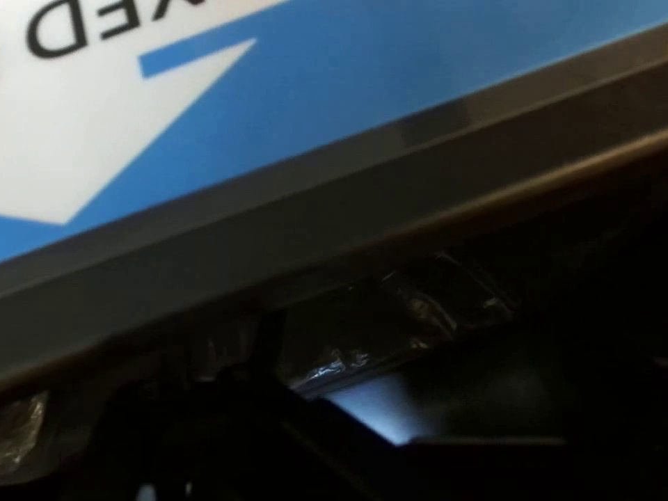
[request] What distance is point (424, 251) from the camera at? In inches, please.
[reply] Point (424, 251) sits about 4.2 in away.
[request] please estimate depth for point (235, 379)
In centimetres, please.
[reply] Depth: 11.2 cm.
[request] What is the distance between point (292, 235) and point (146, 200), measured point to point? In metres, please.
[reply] ~0.031 m
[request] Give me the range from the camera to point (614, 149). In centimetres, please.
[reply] Maybe 9.8 cm.
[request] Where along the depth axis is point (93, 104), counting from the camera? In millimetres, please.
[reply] Maybe 113 mm.
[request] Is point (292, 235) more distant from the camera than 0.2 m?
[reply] no
